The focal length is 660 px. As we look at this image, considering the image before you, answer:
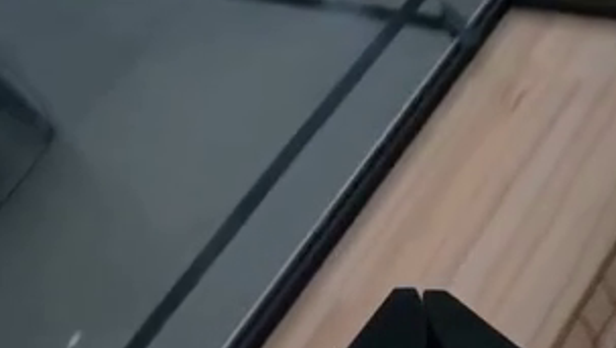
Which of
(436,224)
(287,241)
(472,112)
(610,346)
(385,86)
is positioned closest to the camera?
(610,346)

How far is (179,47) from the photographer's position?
294.1 centimetres

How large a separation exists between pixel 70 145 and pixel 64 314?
88.7 centimetres

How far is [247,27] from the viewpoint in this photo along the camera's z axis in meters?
2.818

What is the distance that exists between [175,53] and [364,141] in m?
1.204

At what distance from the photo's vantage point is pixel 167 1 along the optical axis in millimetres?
3285

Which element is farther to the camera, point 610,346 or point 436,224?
point 436,224

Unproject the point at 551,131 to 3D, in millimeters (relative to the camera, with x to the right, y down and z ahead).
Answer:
(247, -43, 650)

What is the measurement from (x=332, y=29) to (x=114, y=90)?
1.005 m

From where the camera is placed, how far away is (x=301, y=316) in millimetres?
637

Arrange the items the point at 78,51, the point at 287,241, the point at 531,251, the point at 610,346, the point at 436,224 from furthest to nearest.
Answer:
the point at 78,51, the point at 287,241, the point at 436,224, the point at 531,251, the point at 610,346

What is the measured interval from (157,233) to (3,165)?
1.059m

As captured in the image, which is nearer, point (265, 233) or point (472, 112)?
point (472, 112)

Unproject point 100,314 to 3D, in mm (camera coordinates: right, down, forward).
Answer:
(-632, 433, 2059)

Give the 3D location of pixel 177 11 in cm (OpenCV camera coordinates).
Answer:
(-59.7, -75.4, 318.2)

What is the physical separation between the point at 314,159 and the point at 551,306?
1581mm

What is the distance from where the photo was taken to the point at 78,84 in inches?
122.15

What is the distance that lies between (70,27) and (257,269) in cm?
221.7

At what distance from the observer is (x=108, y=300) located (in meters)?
2.082

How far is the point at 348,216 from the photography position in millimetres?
686

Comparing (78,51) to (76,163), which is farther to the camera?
(78,51)

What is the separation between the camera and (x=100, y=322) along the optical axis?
2.031 m

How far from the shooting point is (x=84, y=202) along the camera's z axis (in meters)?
2.476
